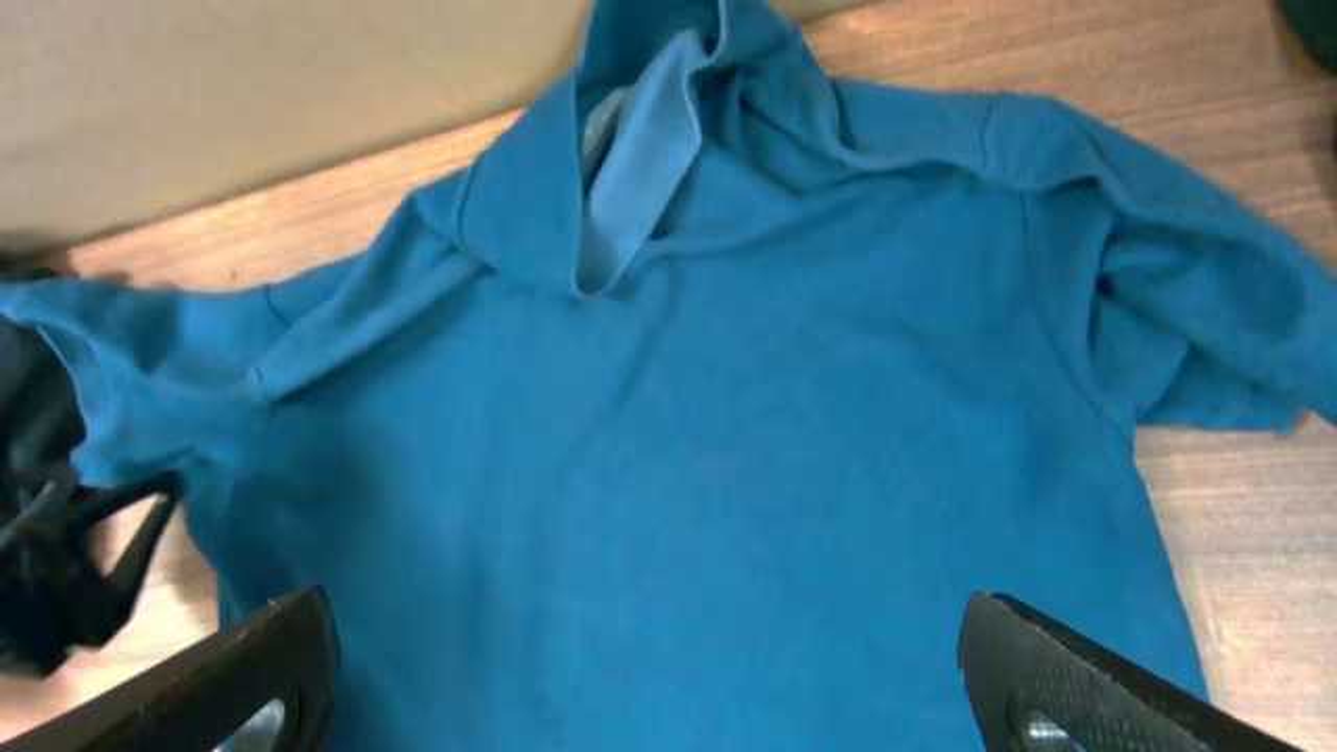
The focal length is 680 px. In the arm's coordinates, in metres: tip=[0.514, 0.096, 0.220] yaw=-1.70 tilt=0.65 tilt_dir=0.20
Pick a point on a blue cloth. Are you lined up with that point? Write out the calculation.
Blue cloth: pixel (721, 377)
Spot straight below the gripper: (780, 536)
Offset right in the picture ≈ -0.027 m
Offset up in the picture ≈ 0.075 m
Picture right, in the arm's axes = (cos(yaw), sin(yaw)) = (cos(-1.70), sin(-1.70)) = (-0.129, -0.992)
Picture up, in the arm's axes = (-sin(yaw), cos(yaw)) = (0.992, -0.129)
Move = offset right × picture right + offset up × picture up = -0.027 × (-0.129, -0.992) + 0.075 × (0.992, -0.129) = (0.078, 0.017) m
New position = tip + move = (0.514, 0.096) + (0.078, 0.017) = (0.592, 0.113) m
Distance to move = √(0.078² + 0.017²) = 0.080 m
Lined up (within 0.02 m)? 0.080 ≥ 0.02, so no
